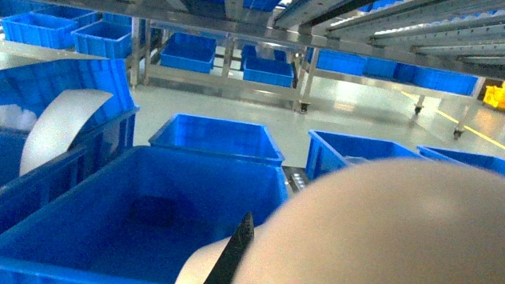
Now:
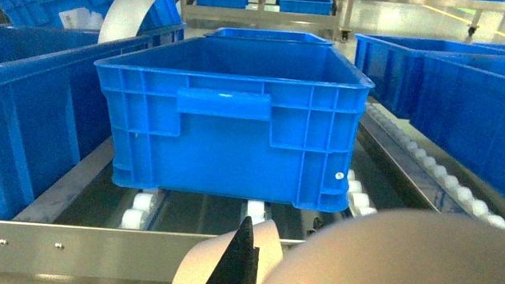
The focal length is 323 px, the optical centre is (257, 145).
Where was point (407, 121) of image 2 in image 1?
hidden
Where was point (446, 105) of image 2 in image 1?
hidden
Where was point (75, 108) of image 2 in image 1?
out of view
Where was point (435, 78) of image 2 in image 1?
hidden
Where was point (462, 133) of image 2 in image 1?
hidden
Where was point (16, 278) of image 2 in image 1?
out of view
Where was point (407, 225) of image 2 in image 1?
on the gripper
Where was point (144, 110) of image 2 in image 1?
out of view
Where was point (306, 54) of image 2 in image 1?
[255, 173]
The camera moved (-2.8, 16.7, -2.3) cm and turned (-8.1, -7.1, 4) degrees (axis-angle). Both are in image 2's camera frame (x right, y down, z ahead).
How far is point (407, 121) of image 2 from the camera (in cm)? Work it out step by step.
In image 1: hidden, so can't triangulate
Depth ≈ 83.9 cm
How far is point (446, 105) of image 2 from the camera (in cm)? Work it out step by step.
In image 1: hidden, so can't triangulate
Depth ≈ 65.3 cm
